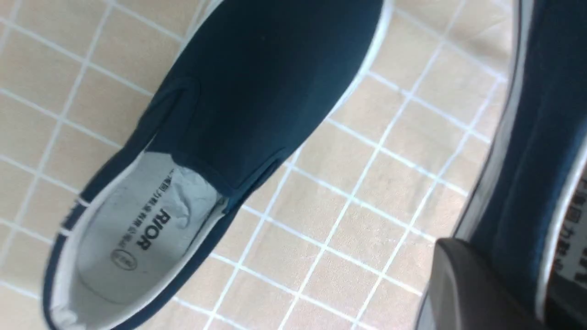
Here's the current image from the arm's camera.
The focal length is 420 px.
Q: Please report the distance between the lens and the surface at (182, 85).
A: 22.0 centimeters
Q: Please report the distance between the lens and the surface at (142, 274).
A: 26.4 centimeters
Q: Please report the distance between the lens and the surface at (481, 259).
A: 9.9 centimeters
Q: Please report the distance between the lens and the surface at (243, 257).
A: 29.2 centimeters
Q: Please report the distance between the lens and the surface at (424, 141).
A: 28.6 centimeters
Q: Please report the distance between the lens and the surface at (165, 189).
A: 25.9 centimeters
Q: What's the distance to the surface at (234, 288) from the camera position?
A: 29.5 centimeters
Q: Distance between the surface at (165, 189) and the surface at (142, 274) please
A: 5.7 centimeters
